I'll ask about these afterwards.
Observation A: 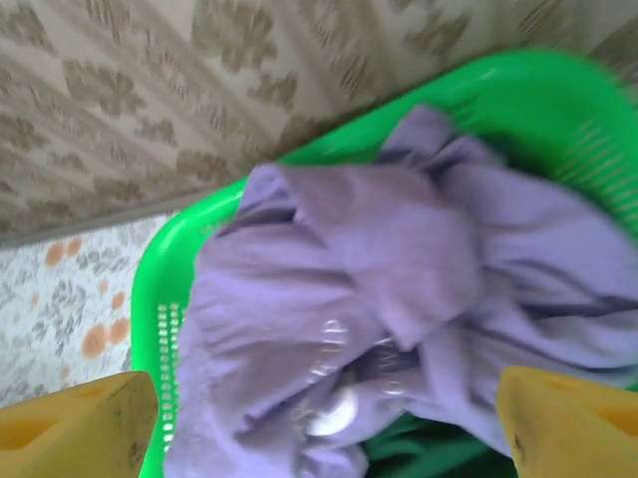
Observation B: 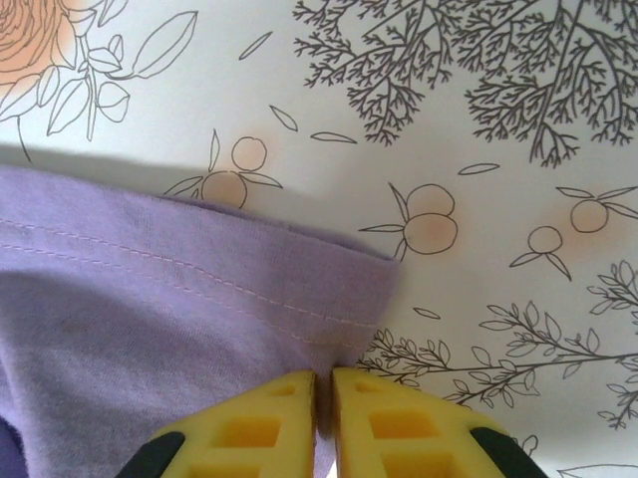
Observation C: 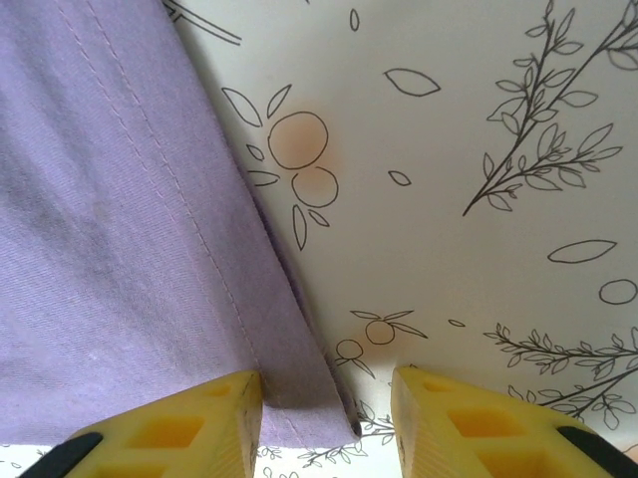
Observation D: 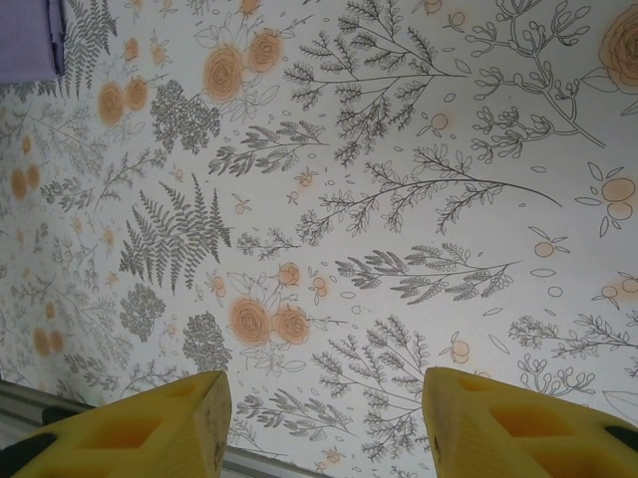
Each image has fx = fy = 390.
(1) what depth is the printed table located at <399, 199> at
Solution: 24 centimetres
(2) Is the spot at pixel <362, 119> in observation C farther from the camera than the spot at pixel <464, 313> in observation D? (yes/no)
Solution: no
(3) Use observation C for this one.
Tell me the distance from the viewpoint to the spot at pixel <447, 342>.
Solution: 9 centimetres
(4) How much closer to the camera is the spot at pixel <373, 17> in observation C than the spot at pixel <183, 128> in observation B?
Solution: 2 centimetres
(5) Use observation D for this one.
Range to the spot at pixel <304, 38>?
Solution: 26 centimetres
